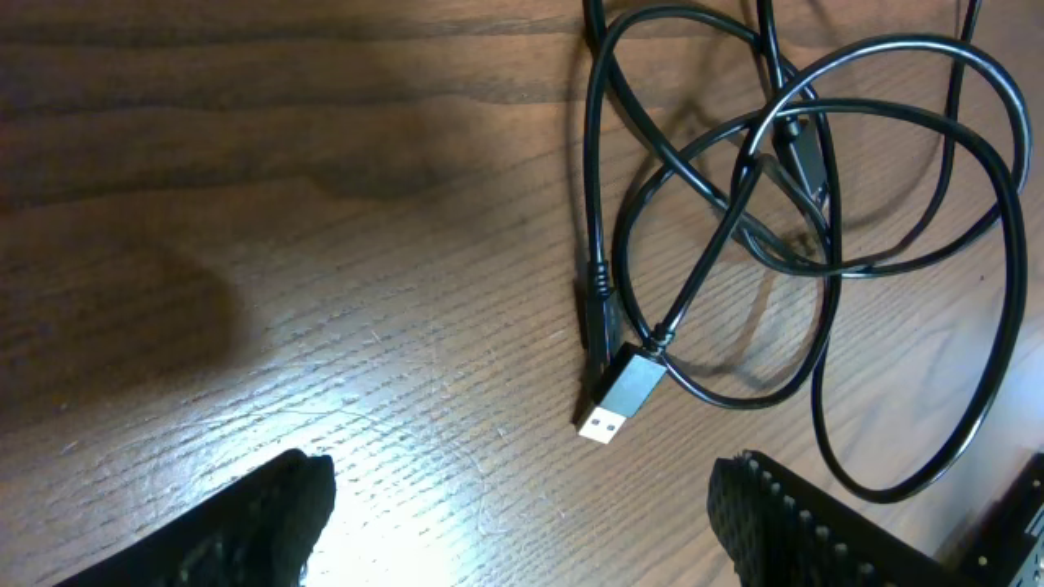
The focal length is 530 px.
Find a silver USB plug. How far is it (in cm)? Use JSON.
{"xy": [619, 400], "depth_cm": 16.6}
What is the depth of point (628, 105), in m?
0.16
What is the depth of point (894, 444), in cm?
30.5
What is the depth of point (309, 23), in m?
0.11
